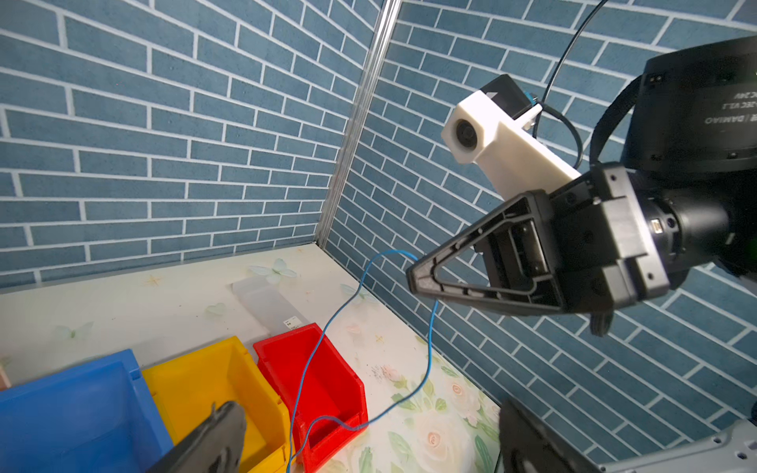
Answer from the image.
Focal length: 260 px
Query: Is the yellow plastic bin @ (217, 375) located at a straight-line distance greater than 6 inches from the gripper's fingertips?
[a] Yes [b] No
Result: a
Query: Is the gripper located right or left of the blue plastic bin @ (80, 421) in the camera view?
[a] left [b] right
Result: b
